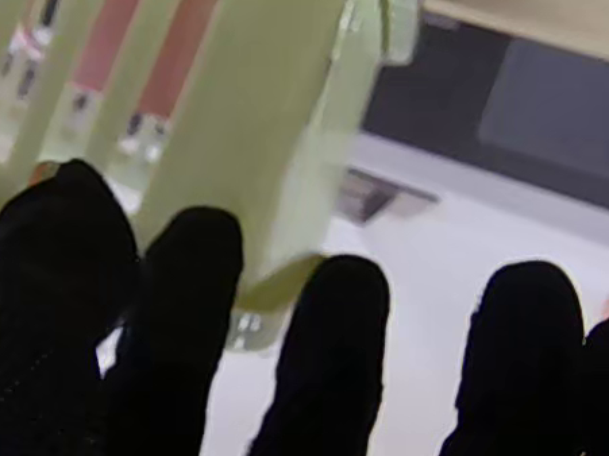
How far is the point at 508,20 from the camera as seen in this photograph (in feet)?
1.645

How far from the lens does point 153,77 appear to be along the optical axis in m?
0.200

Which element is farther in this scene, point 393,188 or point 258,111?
point 393,188

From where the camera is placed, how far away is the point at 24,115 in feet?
0.659

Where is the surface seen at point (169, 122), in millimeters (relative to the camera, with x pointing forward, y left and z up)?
(199, 37, 29)

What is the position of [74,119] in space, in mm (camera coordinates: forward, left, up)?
(199, 64, 30)

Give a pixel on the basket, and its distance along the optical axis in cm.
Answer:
(130, 15), 20.2 cm

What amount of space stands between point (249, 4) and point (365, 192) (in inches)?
18.18

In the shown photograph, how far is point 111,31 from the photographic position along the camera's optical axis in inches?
7.95

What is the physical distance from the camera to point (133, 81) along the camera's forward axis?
199 mm

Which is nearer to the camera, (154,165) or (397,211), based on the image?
(154,165)

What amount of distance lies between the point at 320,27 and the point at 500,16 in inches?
12.63

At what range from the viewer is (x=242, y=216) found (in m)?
0.206

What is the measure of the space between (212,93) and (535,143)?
17.83 inches

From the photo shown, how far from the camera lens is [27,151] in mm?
199

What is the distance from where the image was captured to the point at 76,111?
0.654 ft

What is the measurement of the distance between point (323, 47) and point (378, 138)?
1.437ft
